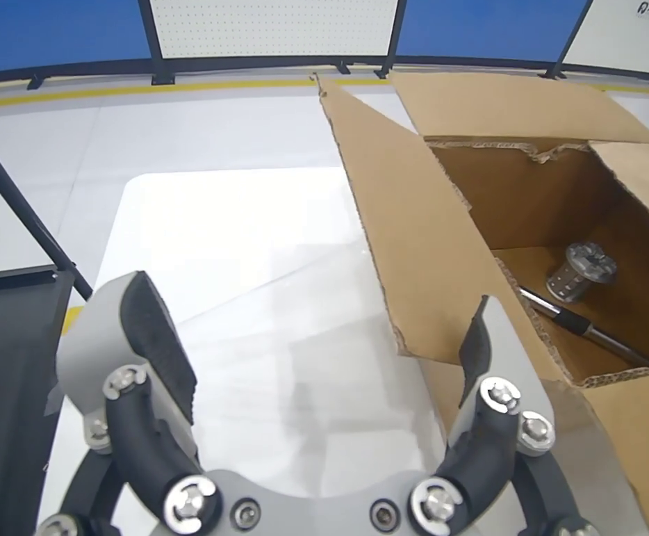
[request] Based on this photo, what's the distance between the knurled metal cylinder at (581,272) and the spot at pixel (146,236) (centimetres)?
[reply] 51 centimetres
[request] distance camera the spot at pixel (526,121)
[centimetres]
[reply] 34 centimetres
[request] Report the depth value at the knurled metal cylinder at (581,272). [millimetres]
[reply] 357 millimetres
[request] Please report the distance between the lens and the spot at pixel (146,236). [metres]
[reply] 0.41 metres
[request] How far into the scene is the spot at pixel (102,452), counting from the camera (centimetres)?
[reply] 7 centimetres
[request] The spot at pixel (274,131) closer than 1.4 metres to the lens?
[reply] no
